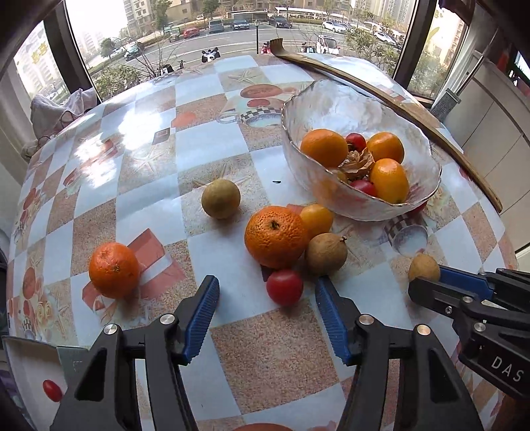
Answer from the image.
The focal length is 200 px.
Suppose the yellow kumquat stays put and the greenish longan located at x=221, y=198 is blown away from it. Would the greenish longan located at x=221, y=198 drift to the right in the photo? No.
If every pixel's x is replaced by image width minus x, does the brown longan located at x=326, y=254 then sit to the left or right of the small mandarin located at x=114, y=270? Left.
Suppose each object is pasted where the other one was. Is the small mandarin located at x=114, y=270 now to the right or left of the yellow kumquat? Right.
